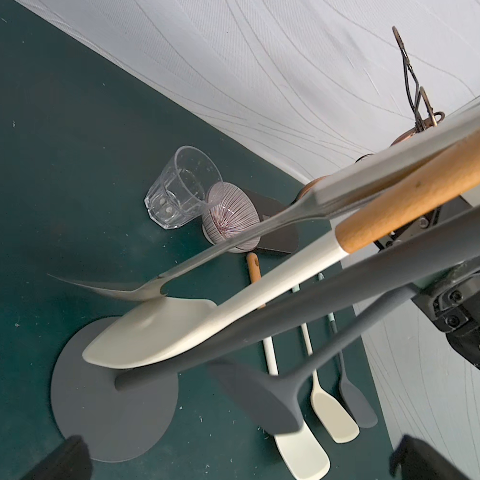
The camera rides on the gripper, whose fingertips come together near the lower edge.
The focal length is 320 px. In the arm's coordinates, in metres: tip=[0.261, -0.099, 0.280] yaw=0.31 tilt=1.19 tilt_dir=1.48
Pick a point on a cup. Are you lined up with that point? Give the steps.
Cup: at (177, 194)
Going straight down, the gripper lands at: (7, 474)
Error right in the picture ≈ 0.076 m
Error up in the picture ≈ 0.292 m
Picture right, in the arm's axes = (cos(yaw), sin(yaw)) = (cos(0.31), sin(0.31)) = (0.952, 0.305)
Picture up, in the arm's axes = (-sin(yaw), cos(yaw)) = (-0.305, 0.952)
Move = error right × picture right + error up × picture up = 0.076 × (0.952, 0.305) + 0.292 × (-0.305, 0.952) = (-0.017, 0.301) m
Target = tip + move = (0.261, -0.099) + (-0.017, 0.301) = (0.244, 0.202) m
Distance to move = √((-0.017)² + 0.301²) = 0.301 m
Lined up (within 0.02 m)? 0.301 ≥ 0.02, so no
